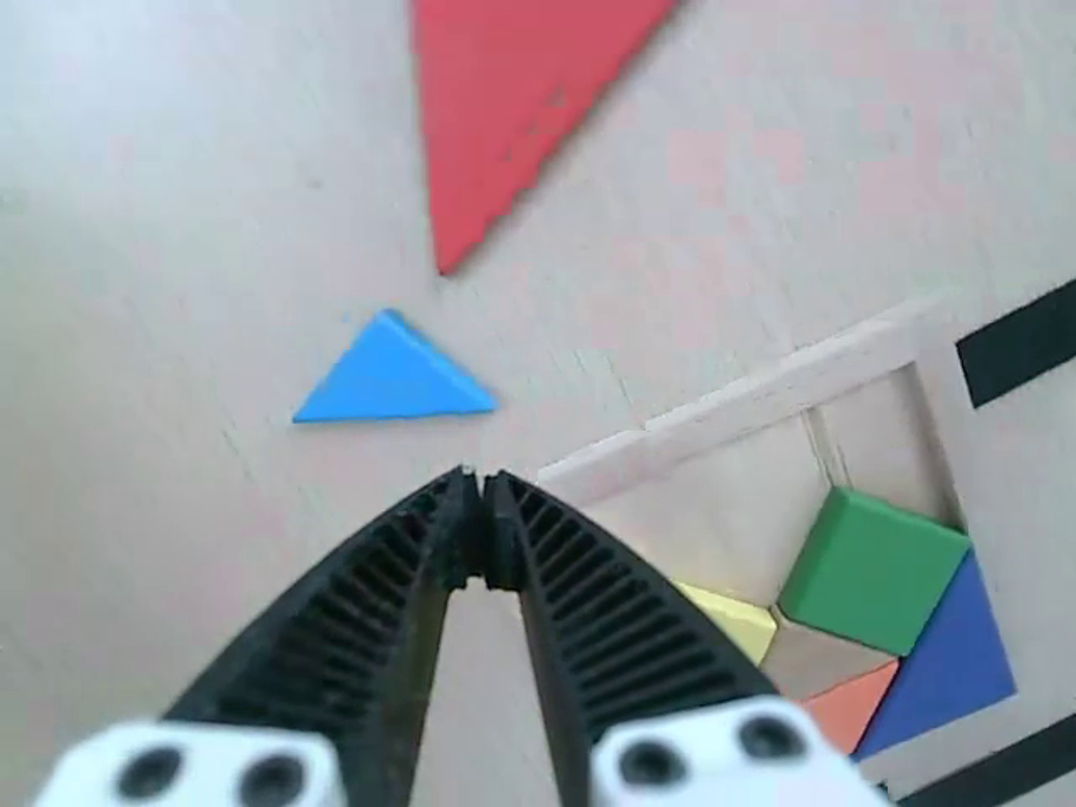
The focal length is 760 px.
> Toward the square wooden tray at (740, 406): must the large red triangle at (513, 93) shift left or right in the frame?
Right
> Imagine someone sliding the square wooden tray at (740, 406) over to the small blue triangle at (395, 375). Right or left, in the image?
Left
> Is the small blue triangle at (395, 375) sitting left or right of the green square in the photo?
Left
> The gripper's maximum opening is 0.019 metres. Is the green square too wide to go between the fingers? (yes/no)
Yes
> Image question: is the green square up or down from the large red triangle at (513, 93)?
Down
